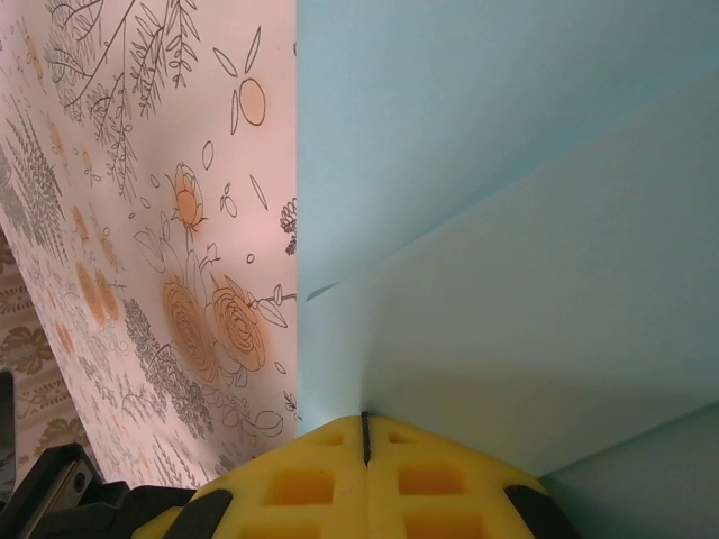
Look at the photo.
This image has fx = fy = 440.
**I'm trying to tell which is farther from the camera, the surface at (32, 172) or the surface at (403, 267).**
The surface at (32, 172)

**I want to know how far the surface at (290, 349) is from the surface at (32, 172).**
Approximately 26.8 cm

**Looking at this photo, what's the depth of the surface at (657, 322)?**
Approximately 4.7 cm

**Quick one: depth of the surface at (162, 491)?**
Approximately 13.0 cm

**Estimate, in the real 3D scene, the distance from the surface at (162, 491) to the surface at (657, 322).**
Approximately 13.8 cm

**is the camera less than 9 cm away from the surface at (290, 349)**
No

